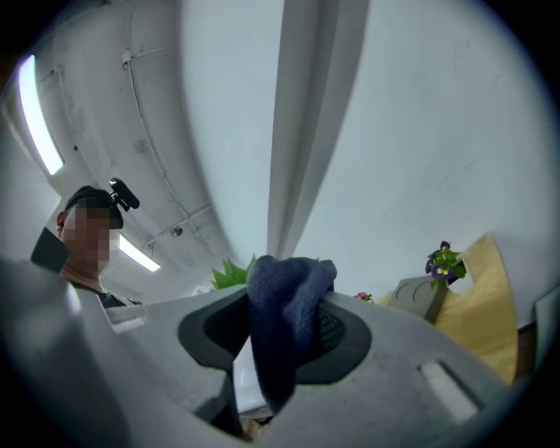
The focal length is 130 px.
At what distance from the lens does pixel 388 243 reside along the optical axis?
1.415 feet

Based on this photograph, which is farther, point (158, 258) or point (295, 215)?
point (158, 258)

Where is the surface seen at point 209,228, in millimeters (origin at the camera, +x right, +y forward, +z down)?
(-1505, 2672, 164)

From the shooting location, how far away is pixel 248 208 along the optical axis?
892 mm

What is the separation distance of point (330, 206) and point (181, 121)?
1.960 m

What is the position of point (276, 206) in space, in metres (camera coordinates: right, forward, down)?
(-0.011, 0.729, -0.080)

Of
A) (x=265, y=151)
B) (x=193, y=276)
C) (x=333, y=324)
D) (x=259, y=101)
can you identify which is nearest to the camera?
(x=333, y=324)

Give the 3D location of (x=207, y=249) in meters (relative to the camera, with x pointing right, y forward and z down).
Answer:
(-1.890, 3.225, 0.759)

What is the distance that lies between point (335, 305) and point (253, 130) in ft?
1.907

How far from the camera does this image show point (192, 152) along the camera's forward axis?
150.8 centimetres

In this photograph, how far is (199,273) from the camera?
3131mm

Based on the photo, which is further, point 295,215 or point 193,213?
point 193,213

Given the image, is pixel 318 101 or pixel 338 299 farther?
pixel 318 101

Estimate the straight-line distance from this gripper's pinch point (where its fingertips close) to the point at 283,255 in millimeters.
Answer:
1196

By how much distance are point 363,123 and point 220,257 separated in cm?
390.5

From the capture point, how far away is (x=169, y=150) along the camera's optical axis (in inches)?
51.13

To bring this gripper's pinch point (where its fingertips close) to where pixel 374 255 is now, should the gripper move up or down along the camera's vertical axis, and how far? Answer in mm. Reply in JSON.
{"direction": "down", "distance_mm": 97}

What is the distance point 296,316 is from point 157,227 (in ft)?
8.694

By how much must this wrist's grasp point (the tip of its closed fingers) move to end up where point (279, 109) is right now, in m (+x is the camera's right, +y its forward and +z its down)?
(0.009, 0.240, -0.407)

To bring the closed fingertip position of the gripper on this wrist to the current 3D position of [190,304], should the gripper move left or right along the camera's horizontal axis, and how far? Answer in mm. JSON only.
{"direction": "left", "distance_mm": 45}

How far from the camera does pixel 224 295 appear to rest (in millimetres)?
79

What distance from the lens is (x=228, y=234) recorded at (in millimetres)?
2188

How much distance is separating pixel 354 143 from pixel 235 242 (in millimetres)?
2010

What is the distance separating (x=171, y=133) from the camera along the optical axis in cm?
118.7

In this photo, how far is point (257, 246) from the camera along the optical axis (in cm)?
118.4

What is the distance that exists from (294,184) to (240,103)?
451 millimetres

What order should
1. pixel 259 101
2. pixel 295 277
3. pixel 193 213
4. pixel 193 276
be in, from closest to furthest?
pixel 295 277 → pixel 259 101 → pixel 193 213 → pixel 193 276
